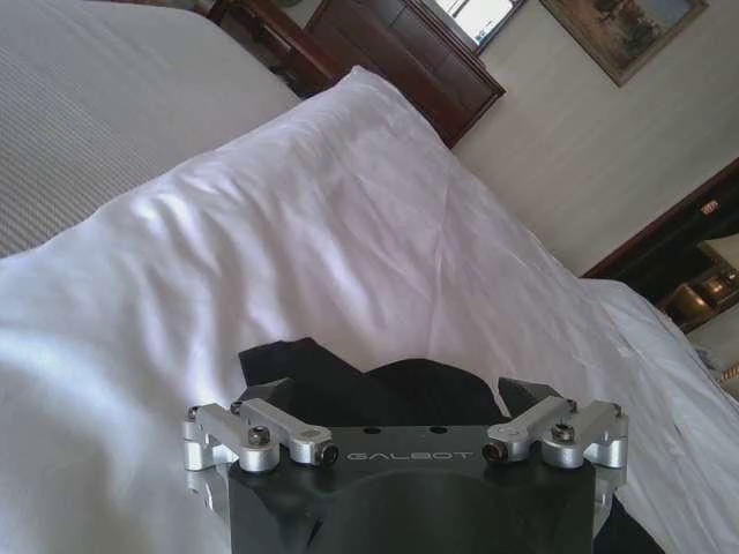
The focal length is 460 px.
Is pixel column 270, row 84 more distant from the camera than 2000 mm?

no

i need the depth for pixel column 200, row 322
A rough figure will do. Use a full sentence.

Pixel column 200, row 322 is at a depth of 31 cm.

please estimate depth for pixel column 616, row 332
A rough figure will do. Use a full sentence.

Along the camera's viewing axis, pixel column 616, row 332 is 133 cm out.

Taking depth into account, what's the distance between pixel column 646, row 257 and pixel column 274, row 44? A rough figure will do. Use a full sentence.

From pixel column 646, row 257 to pixel column 274, row 44 it is 301 cm.

